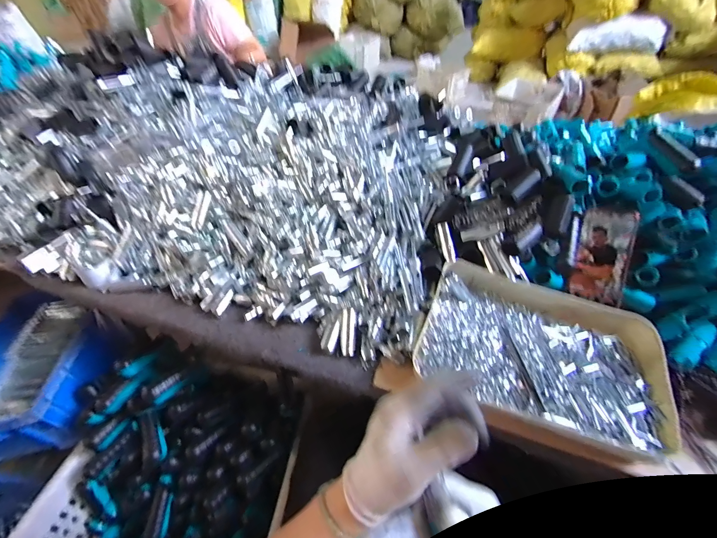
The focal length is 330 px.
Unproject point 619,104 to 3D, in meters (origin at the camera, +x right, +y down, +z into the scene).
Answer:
(1.715, -1.080, 2.144)

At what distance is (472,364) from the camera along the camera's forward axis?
0.460 m

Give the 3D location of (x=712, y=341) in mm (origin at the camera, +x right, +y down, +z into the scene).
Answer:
(521, 107, 481)

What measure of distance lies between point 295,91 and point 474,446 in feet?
3.033

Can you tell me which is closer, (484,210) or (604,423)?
(604,423)

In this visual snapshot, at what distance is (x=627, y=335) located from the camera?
51.7 cm

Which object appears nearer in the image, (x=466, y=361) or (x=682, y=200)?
(x=466, y=361)

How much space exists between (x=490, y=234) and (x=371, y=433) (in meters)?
0.392

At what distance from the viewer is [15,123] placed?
33.79 inches

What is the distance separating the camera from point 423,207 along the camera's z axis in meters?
0.608

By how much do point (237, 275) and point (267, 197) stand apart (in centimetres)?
15.5

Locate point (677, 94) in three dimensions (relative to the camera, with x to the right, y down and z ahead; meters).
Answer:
(1.182, -0.645, 1.212)

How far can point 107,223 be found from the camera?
62.9cm

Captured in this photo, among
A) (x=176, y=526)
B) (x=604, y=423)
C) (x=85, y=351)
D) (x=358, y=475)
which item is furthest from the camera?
(x=85, y=351)

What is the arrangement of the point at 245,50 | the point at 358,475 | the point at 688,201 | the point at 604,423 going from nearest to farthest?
the point at 358,475
the point at 604,423
the point at 688,201
the point at 245,50

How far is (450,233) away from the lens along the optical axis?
0.576 metres

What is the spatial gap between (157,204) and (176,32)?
4.723 ft

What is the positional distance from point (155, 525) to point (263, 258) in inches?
22.84

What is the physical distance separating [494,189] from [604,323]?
0.939 feet

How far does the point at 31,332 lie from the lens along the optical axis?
0.837m

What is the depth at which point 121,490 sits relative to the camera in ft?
2.249

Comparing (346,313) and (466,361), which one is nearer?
(466,361)

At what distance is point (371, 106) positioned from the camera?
0.810m
